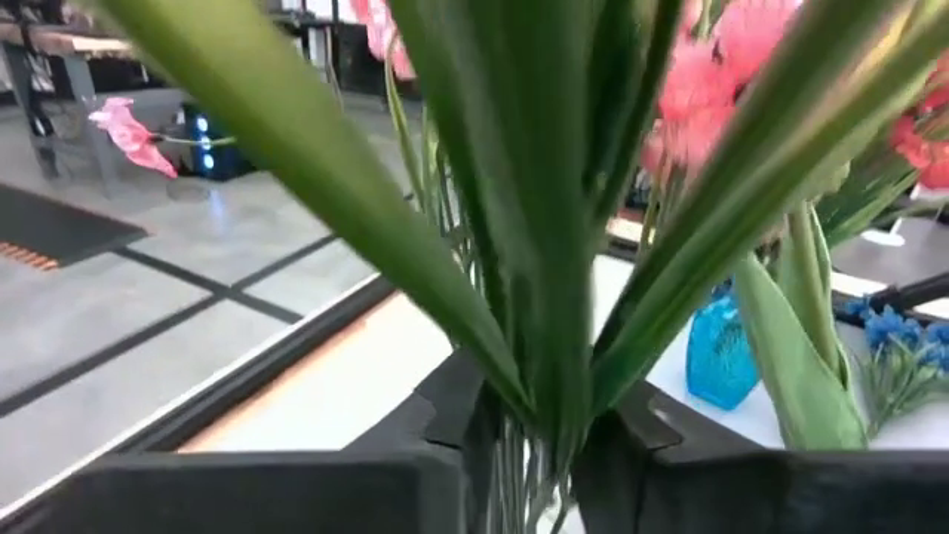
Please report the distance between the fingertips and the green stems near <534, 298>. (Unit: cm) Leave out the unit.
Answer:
4.4
